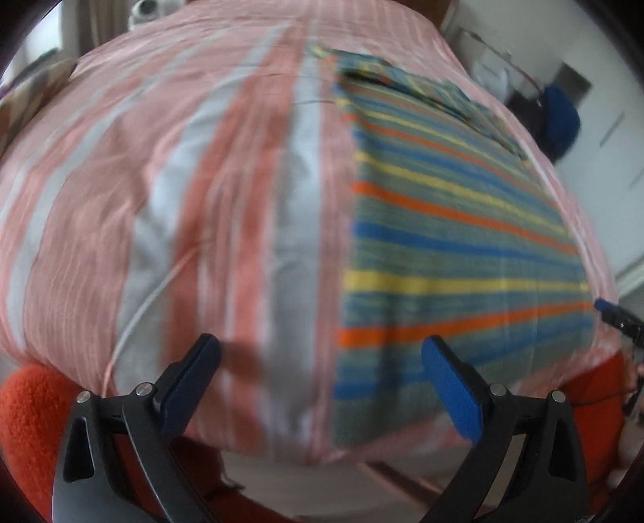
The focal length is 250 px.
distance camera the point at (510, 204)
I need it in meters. 0.195 meters.
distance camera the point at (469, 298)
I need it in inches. 5.2 inches.
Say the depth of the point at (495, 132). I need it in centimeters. 31.0 centimeters.
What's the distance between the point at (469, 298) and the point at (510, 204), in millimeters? 146 millimeters.
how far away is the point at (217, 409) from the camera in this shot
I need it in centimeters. 8.5 centimeters.
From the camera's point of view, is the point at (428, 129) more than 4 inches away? Yes.
